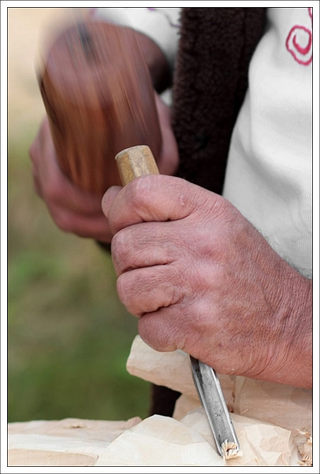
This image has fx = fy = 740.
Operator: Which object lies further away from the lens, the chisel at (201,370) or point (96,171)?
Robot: Point (96,171).
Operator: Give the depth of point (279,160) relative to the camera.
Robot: 48cm.
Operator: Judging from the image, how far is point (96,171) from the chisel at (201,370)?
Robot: 15cm.
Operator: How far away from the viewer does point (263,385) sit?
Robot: 46cm.
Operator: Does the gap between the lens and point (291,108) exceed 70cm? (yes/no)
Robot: No.
